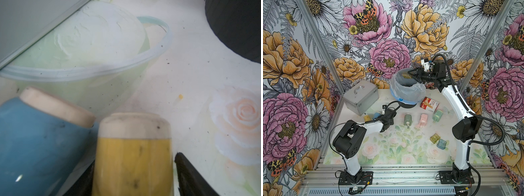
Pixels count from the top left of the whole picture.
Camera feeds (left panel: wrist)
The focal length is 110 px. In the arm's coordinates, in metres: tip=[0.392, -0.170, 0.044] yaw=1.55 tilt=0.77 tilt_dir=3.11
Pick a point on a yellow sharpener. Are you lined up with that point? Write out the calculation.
Yellow sharpener: pixel (134, 181)
Going straight down, the gripper lands at: (142, 160)
Offset right in the image ≈ -0.003 m
Offset up in the image ≈ 0.001 m
Image right, in the arm's axes = (cos(yaw), sin(yaw)) = (cos(1.55), sin(1.55)) = (0.021, 1.000)
Image up, in the arm's axes = (-sin(yaw), cos(yaw)) = (-1.000, 0.021)
Move = offset right × image right + offset up × image up = -0.003 × (0.021, 1.000) + 0.001 × (-1.000, 0.021) = (-0.001, -0.003) m
Target = tip + move = (0.392, -0.170) + (-0.001, -0.003) = (0.391, -0.173) m
Length of the move = √((-0.001)² + (-0.003)²) = 0.003 m
Lined up (within 0.02 m)? 0.003 < 0.02, so yes
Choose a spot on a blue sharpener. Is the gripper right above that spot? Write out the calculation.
Blue sharpener: pixel (28, 147)
Going straight down, the gripper lands at: (142, 160)
Offset right in the image ≈ -0.056 m
Offset up in the image ≈ 0.014 m
Image right, in the arm's axes = (cos(yaw), sin(yaw)) = (cos(1.55), sin(1.55)) = (0.021, 1.000)
Image up, in the arm's axes = (-sin(yaw), cos(yaw)) = (-1.000, 0.021)
Move = offset right × image right + offset up × image up = -0.056 × (0.021, 1.000) + 0.014 × (-1.000, 0.021) = (-0.015, -0.056) m
Target = tip + move = (0.392, -0.170) + (-0.015, -0.056) = (0.377, -0.226) m
Length of the move = √((-0.015)² + (-0.056)²) = 0.058 m
Lined up (within 0.02 m)? 0.058 ≥ 0.02, so no
